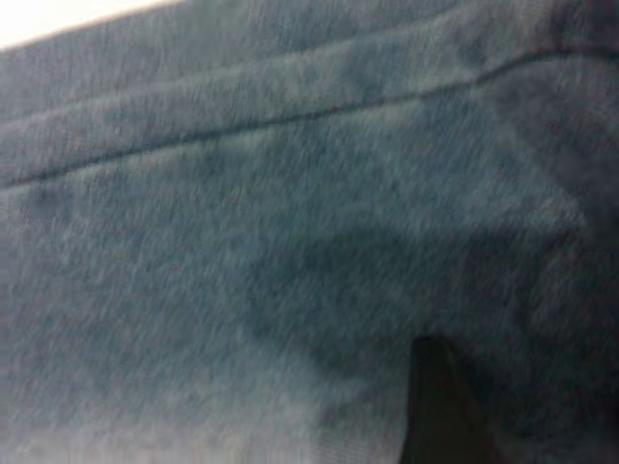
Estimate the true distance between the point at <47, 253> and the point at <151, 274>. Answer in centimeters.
Roughly 2.8 centimeters.

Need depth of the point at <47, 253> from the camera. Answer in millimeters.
Roughly 145 millimeters.

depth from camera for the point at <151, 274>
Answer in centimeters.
Roughly 13.8 centimeters.

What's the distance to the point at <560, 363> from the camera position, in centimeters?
Roughly 11.6 centimeters.

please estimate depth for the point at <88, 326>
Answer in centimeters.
Roughly 14.1 centimeters.

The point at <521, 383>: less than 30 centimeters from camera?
Yes.

